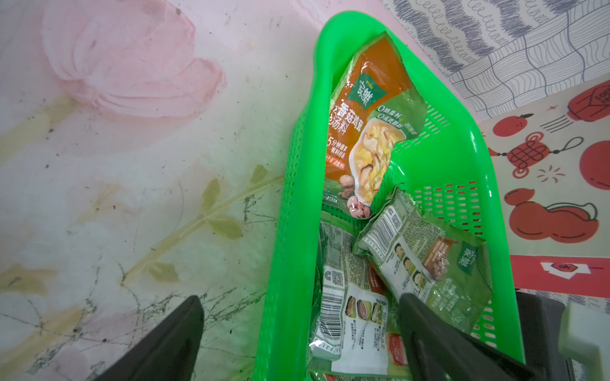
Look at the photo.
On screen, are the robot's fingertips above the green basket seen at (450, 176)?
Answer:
no
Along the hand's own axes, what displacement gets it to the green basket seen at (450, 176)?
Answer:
right: 7.6 inches; down: 1.1 inches; forward: 7.5 inches
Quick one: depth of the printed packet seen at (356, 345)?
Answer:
7.4 inches
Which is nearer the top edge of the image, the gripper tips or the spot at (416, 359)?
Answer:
the gripper tips
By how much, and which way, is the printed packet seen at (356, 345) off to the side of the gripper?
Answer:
right: 1.9 inches
